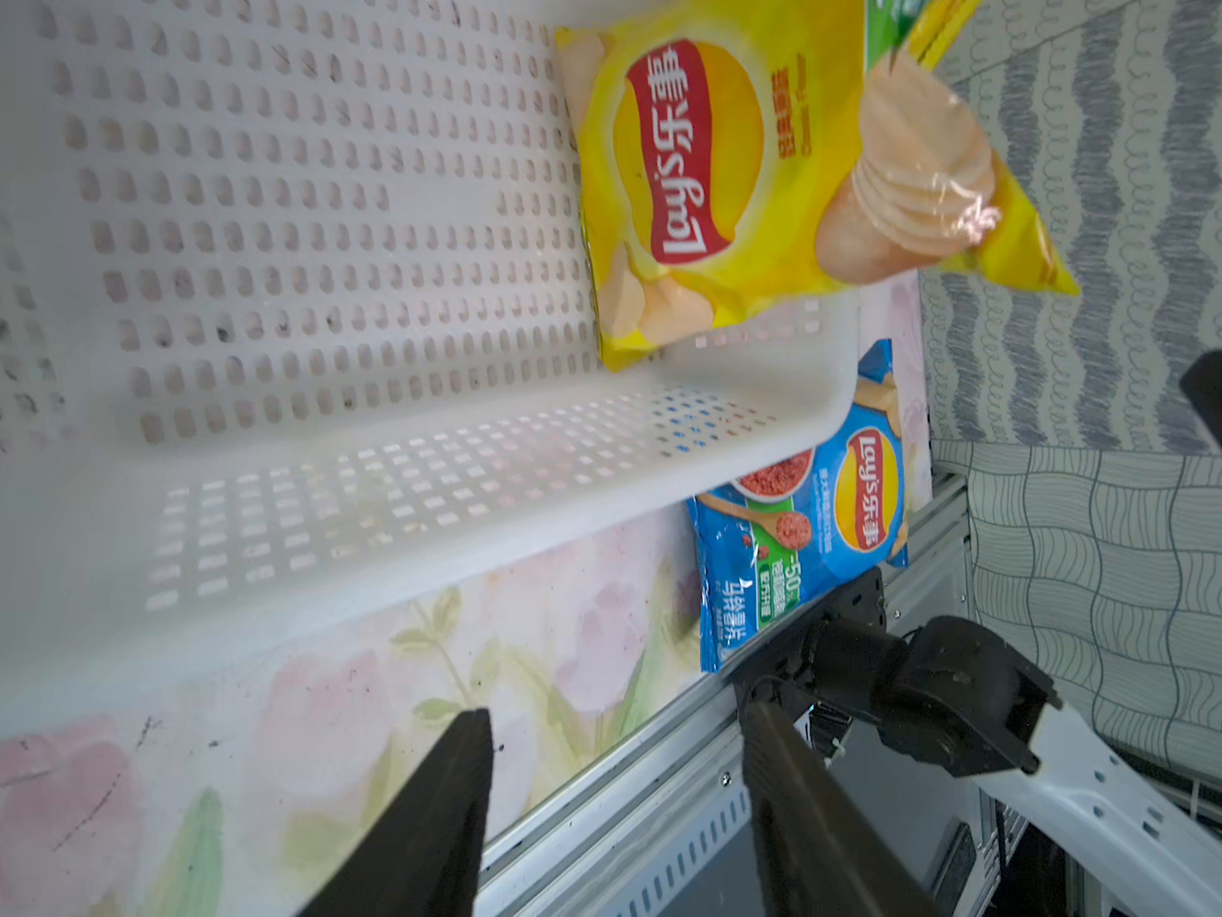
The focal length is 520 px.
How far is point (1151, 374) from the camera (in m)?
0.460
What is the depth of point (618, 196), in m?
0.248
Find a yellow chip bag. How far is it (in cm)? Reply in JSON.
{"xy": [783, 173], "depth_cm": 19.5}
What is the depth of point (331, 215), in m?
0.218
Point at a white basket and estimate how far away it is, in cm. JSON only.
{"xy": [258, 396], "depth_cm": 20.7}
